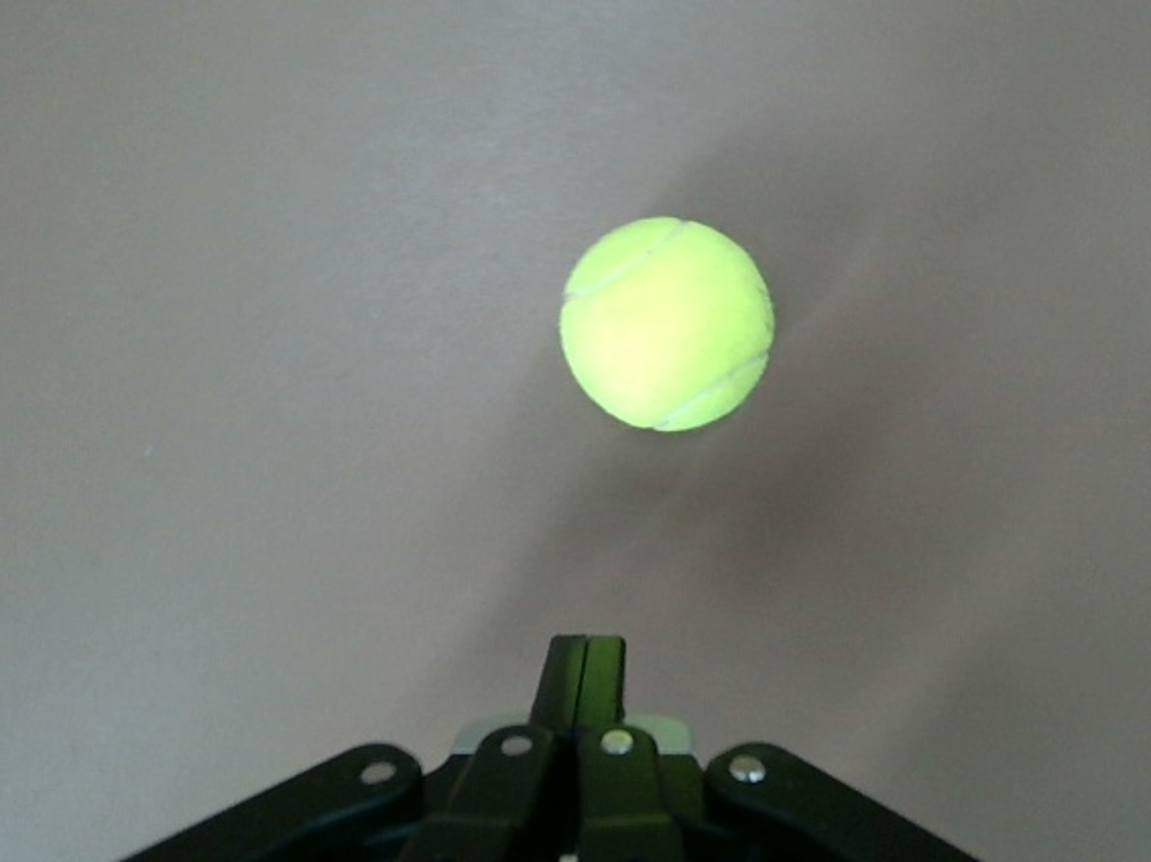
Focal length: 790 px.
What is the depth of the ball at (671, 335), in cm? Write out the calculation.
Actual size ≈ 6.4 cm
Edge pixels: (618, 228), (713, 419)
Size in the image = √((713 − 618)² + (419 − 228)²) = 213 px
Distance = focal length × actual size ÷ size in the image = 790 × 6.4 ÷ 213 = 23.7 cm
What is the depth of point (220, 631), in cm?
28.5
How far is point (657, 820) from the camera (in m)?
0.093
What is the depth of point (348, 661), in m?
0.288
